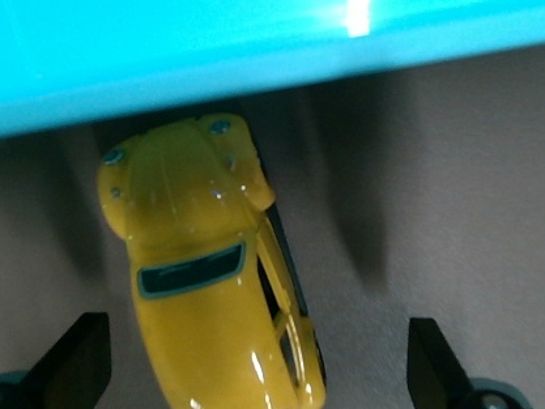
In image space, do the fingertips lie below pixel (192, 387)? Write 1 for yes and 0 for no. 0
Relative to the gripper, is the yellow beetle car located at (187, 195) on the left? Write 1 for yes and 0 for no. 1
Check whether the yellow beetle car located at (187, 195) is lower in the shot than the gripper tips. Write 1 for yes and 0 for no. 0
